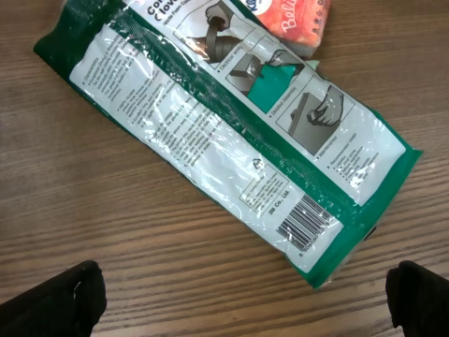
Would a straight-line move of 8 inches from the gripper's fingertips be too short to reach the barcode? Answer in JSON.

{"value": false}

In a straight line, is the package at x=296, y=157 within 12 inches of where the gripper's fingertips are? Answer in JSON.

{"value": true}

